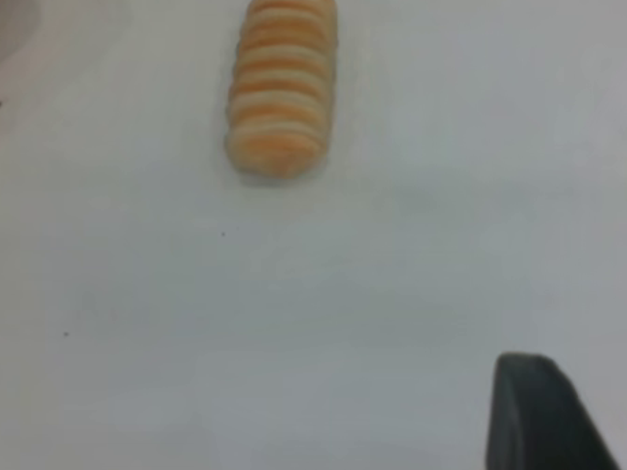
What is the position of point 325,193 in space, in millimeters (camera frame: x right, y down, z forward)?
(7, -25, 498)

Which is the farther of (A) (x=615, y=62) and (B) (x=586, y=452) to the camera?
(A) (x=615, y=62)

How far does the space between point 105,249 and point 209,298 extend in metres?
0.069

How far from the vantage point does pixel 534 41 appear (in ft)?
1.834

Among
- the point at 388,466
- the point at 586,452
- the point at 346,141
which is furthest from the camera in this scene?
the point at 346,141

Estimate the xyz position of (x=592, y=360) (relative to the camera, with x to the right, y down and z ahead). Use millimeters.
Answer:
(146, 65, 449)

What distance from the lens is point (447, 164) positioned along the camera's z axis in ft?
1.670

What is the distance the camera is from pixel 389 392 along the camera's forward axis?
439 mm

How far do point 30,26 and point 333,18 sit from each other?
20.8cm

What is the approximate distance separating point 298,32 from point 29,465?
28.8 centimetres

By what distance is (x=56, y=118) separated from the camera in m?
0.522

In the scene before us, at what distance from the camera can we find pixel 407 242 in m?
0.482

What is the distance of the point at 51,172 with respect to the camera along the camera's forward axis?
1.645 feet

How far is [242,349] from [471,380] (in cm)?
12.2

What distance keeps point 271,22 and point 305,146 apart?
92 mm

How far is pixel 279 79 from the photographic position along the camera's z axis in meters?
0.486

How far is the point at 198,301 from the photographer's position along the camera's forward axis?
0.461 meters

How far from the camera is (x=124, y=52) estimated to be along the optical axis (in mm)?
549

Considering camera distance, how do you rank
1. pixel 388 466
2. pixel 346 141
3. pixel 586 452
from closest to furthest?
1. pixel 586 452
2. pixel 388 466
3. pixel 346 141

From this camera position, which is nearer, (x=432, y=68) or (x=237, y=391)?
(x=237, y=391)

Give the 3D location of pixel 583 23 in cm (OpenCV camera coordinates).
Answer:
(18.1, -14.2, 56.7)

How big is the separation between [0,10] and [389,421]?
0.382 metres

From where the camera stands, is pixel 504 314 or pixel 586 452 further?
pixel 504 314
